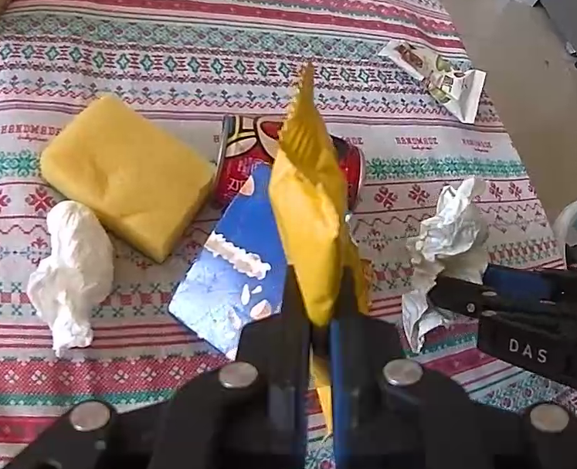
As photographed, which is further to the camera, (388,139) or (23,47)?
(388,139)

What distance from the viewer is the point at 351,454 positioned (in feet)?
0.237

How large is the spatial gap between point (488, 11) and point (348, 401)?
1392 mm

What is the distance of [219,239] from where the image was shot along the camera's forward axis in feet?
0.720

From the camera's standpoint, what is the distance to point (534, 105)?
3.338 ft

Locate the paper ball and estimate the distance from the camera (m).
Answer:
(444, 232), 0.254 m

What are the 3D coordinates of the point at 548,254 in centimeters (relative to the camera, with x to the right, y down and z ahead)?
(21.7, 2.3, 35.9)

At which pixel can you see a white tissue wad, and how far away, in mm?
(73, 271), 205 mm

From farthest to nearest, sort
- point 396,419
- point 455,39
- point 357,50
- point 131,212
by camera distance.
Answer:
point 455,39, point 357,50, point 131,212, point 396,419

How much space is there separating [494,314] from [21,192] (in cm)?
25.2

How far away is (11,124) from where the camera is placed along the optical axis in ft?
0.825

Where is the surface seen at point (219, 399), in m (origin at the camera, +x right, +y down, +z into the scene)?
(-0.012, 0.029, 0.078)

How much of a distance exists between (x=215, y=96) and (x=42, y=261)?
170mm

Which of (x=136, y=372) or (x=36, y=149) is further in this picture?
(x=36, y=149)

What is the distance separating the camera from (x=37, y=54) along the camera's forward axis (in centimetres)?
27.7

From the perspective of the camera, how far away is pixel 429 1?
1.573 feet

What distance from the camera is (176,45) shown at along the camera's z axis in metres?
0.327

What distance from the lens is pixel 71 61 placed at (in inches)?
11.25

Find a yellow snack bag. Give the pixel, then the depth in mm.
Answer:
[309,216], 104 mm

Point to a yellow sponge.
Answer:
(127, 170)

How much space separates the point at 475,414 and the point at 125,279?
211 millimetres
